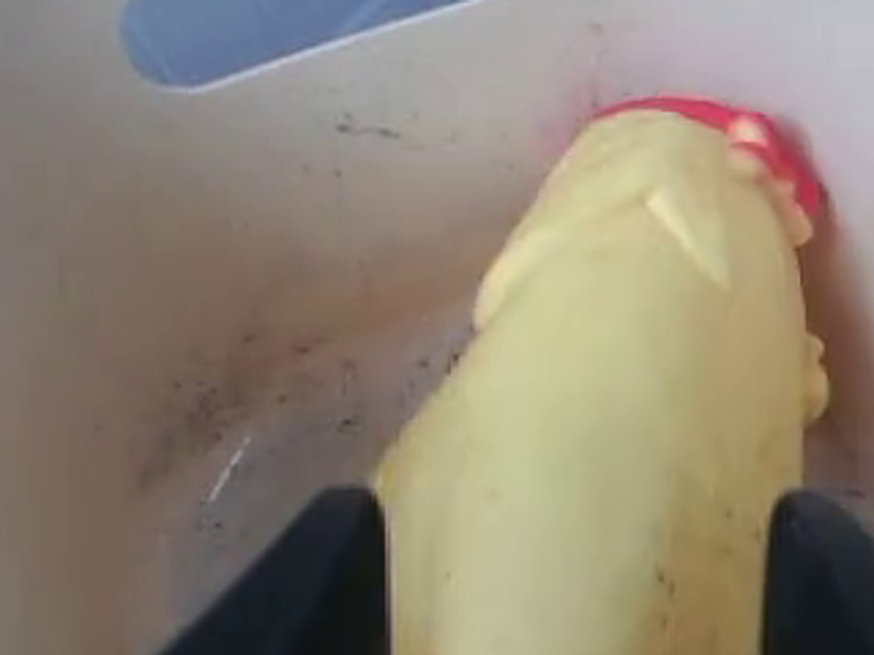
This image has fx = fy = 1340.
Tell me the gap between the fingertips and the chicken at column 580, row 492.
Options: 104 mm | 222 mm | 49 mm | 23 mm
Answer: 49 mm
